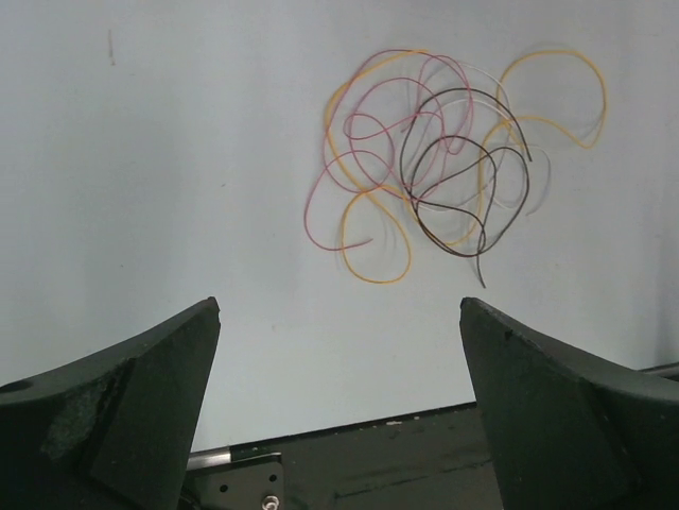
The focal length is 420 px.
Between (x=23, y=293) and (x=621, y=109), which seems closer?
(x=23, y=293)

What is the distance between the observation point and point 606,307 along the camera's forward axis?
482 mm

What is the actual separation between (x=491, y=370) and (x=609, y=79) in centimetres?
49.2

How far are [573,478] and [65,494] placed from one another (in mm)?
91

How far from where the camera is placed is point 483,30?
1.331 ft

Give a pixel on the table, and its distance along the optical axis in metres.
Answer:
(340, 308), 0.372 metres

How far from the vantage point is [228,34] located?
12.85 inches

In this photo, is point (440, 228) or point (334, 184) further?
point (440, 228)

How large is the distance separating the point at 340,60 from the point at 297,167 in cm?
10.2

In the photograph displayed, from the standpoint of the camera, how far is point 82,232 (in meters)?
0.300

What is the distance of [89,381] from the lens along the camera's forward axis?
0.077 m

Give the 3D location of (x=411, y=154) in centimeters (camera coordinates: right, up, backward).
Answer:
(6.3, 9.7, -38.7)

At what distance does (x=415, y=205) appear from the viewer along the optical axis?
39.0cm

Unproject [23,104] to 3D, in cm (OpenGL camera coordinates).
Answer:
(-22.1, 10.6, -28.4)

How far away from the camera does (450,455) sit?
1.363 feet

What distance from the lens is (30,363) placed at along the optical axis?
11.55 inches

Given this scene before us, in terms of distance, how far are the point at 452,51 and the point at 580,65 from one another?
0.544 feet

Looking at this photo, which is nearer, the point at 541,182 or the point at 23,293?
the point at 23,293
